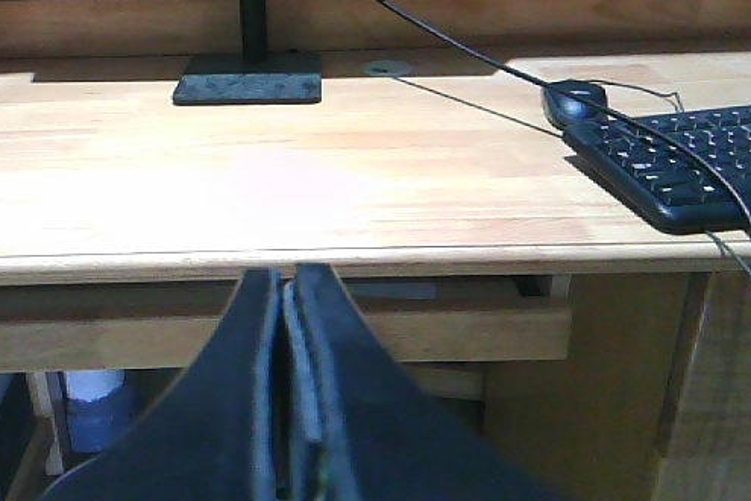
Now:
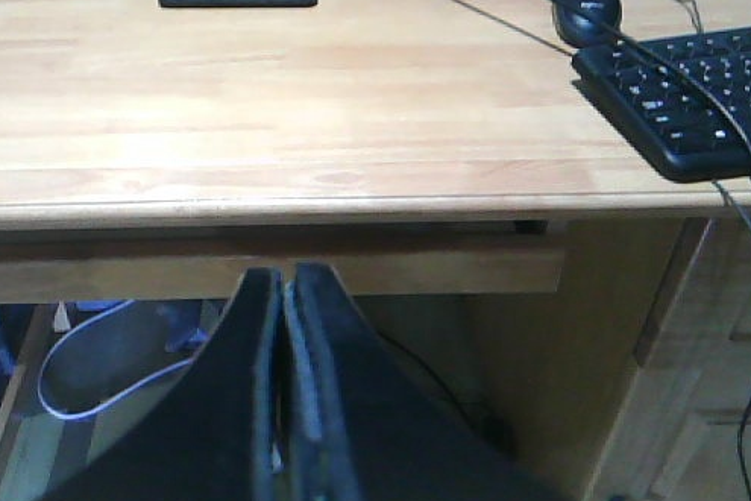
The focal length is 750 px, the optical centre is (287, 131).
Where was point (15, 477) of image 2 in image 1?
out of view
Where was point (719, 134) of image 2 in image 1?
[709, 189]
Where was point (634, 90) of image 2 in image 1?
[623, 155]
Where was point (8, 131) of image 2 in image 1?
[24, 199]
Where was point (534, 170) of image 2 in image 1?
[533, 226]
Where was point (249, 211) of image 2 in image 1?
[255, 261]
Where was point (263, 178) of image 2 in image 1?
[268, 233]
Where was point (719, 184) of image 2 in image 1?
[714, 235]
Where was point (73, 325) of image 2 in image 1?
[67, 467]
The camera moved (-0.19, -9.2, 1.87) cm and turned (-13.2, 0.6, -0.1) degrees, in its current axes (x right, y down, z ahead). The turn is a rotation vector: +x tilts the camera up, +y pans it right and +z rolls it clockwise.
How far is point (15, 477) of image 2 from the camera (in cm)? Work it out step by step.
In image 1: out of view, so can't triangulate
Depth: about 117.0 cm
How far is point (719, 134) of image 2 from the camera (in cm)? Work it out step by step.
In image 1: (709, 189)
Lens distortion: small
Without the rotation = (709, 189) rotated by (13.2, -0.6, 0.1) degrees = (702, 16)
Shift in y = 16 - 134 = -118 px
Pixels from centre = 16 - 131 = -115 px
Depth = (focal length * move down - pixels from centre * move ahead) / shift = (750 * (-9.2) - (-115) * 1.87) / (-118) = (-6900 - (-215.05)) / (-118) = -6684.95 / (-118) = 56.7 cm
